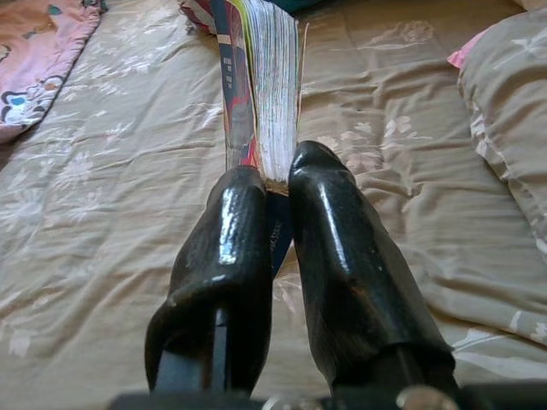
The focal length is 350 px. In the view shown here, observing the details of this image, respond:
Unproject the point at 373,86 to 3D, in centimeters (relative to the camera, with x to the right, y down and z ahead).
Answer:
(17.7, -19.6, 57.9)

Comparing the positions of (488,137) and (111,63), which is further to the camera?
(111,63)

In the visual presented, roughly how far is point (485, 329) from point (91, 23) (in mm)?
1182

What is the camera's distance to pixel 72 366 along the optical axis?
39.1cm

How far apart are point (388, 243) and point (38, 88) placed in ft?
3.20

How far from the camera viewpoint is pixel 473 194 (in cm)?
41.9

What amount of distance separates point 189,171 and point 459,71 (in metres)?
0.47

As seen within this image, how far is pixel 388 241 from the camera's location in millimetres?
75

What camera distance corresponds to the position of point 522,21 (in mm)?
439

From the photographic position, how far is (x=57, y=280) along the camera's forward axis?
470 mm

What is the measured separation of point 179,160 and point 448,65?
48.0cm

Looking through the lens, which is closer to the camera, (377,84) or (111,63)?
(377,84)

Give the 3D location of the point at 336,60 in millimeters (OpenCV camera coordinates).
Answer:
(127, -271, 650)

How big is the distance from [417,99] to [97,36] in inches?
34.90

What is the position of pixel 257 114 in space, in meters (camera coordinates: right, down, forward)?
(-0.004, -0.026, 0.102)

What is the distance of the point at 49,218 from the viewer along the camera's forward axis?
1.813ft

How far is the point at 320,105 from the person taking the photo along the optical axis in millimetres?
584

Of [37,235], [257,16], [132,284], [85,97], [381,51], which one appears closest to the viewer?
[257,16]

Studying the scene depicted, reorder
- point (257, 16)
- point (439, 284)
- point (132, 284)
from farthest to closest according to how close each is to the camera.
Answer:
point (132, 284)
point (439, 284)
point (257, 16)

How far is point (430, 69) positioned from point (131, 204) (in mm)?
543

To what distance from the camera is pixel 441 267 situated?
369 mm

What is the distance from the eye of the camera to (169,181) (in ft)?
1.81

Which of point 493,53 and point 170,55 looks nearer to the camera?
point 493,53
